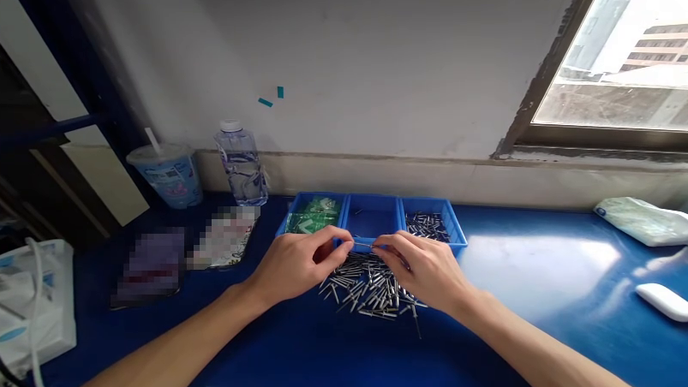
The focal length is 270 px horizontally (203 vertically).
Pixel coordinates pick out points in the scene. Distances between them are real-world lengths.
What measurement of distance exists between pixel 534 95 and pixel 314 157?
1.382 ft

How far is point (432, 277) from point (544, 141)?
1.514ft

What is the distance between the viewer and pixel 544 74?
15.06 inches

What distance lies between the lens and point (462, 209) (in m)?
0.579

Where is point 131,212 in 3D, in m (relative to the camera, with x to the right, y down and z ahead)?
(-0.421, 0.045, 0.590)

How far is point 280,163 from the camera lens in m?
0.555

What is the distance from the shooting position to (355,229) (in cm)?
50.7

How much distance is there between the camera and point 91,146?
1.857 ft

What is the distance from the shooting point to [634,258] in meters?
0.441

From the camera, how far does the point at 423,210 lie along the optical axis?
1.715 feet

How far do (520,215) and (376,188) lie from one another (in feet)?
1.043

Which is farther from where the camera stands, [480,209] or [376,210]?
[480,209]

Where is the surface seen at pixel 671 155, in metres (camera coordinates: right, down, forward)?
(0.658, -0.097, 0.478)

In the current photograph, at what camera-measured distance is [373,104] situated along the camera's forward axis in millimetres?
456

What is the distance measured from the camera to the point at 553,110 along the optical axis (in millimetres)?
460

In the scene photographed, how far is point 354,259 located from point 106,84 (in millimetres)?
542

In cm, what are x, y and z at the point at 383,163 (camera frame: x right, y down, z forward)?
(8.0, -7.9, 53.2)

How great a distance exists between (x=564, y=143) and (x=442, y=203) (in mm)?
324

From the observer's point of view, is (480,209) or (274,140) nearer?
(274,140)

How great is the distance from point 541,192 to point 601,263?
0.686 ft
